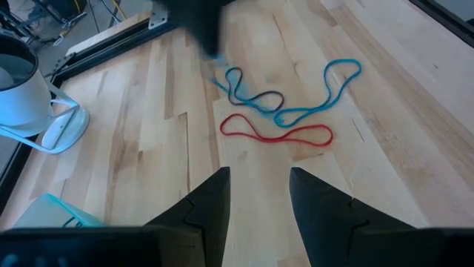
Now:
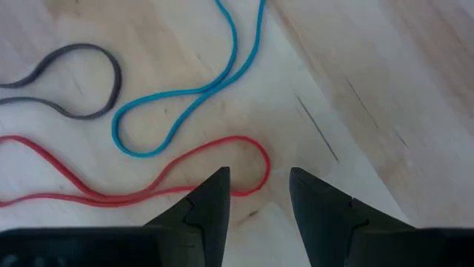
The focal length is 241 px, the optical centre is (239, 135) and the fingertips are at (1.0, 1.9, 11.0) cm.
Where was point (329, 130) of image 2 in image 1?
[362, 130]
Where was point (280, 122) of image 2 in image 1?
[341, 124]
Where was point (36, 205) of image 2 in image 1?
[238, 137]
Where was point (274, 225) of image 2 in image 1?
[329, 160]
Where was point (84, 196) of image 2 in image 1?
[256, 136]
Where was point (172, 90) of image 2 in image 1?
[300, 108]
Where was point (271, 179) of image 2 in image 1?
[332, 143]
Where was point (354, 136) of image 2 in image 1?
[373, 134]
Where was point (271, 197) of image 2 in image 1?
[330, 149]
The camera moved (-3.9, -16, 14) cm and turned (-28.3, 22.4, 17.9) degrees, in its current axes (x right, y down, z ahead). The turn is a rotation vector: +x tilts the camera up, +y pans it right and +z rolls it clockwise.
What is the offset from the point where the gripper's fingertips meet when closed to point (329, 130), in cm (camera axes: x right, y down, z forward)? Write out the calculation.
Match in image 1: (362, 130)
Lens distortion: small
Without the rotation = (362, 130) rotated by (28.3, -22.4, -17.9) degrees = (242, -20)
Shift in y = -20 - 130 = -150 px
Pixels from centre = -20 - 135 = -155 px
Depth = (focal length × move down - pixels from centre × move ahead) / shift = (241 × (-16) - (-155) × 14) / (-150) = (-3856 - (-2170)) / (-150) = -1686 / (-150) = 11.2 cm
Right of the camera = (x - centre x) × depth / focal length = (329 - 239) × 11.2 / 241 = 4.2 cm
Down from the camera = (y - centre y) × depth / focal length = (130 - 135) × 11.2 / 241 = -0.2 cm
Offset = (right, down, depth) - fingertips = (4.2, -0.2, 11.2) - (1.0, 1.9, 11.0) = (3.2, -2.1, 0.2) cm
Between the fingers? no
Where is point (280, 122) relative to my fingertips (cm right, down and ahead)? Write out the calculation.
Match in image 1: (341, 124)
Lens distortion: small
Without the rotation = (341, 124) rotated by (28.3, -22.4, -17.9) degrees = (220, -23)
Shift in y = -23 - 122 = -145 px
Pixels from centre = -23 - 135 = -158 px
Depth = (focal length × move down - pixels from centre × move ahead) / shift = (241 × (-16) - (-158) × 14) / (-145) = (-3856 - (-2212)) / (-145) = -1644 / (-145) = 11.3 cm
Right of the camera = (x - centre x) × depth / focal length = (280 - 239) × 11.3 / 241 = 1.9 cm
Down from the camera = (y - centre y) × depth / focal length = (122 - 135) × 11.3 / 241 = -0.6 cm
Offset = (right, down, depth) - fingertips = (1.9, -0.6, 11.3) - (1.0, 1.9, 11.0) = (0.9, -2.5, 0.3) cm
Between the fingers? no
